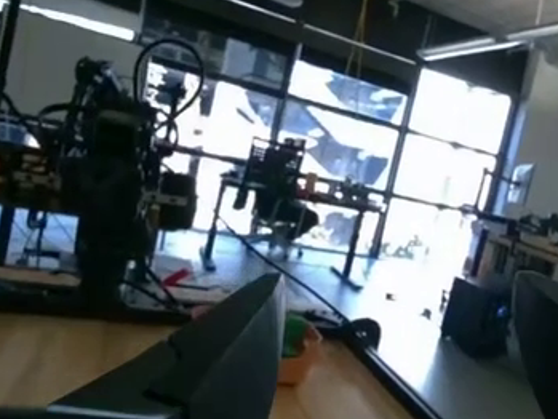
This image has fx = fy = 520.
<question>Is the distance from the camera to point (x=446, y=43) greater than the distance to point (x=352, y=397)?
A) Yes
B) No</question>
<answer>A)</answer>
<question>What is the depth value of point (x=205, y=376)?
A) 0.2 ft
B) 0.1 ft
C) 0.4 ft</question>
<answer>A)</answer>
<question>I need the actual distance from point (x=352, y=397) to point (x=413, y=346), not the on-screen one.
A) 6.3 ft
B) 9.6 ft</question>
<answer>B)</answer>
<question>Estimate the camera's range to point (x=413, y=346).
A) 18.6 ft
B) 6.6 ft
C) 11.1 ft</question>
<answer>C)</answer>
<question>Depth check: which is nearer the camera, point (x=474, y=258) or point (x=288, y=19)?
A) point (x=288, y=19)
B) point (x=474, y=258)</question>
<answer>B)</answer>
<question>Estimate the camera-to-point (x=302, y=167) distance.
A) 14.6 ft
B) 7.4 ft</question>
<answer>A)</answer>
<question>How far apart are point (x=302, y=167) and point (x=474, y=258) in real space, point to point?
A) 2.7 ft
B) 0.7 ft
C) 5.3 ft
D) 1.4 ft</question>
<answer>C)</answer>
